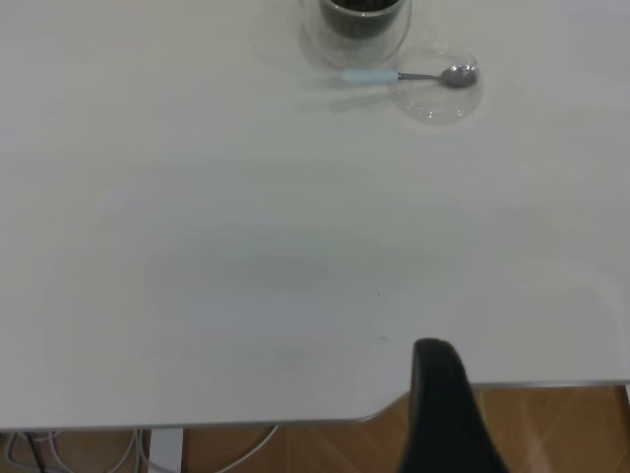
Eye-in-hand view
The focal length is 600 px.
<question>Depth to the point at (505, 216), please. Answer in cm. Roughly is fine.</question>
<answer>53</answer>
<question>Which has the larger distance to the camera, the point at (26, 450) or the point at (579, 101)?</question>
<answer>point at (26, 450)</answer>
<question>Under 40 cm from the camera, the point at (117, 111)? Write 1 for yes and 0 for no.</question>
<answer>0</answer>
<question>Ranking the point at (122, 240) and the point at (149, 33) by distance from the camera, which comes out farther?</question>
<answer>point at (149, 33)</answer>
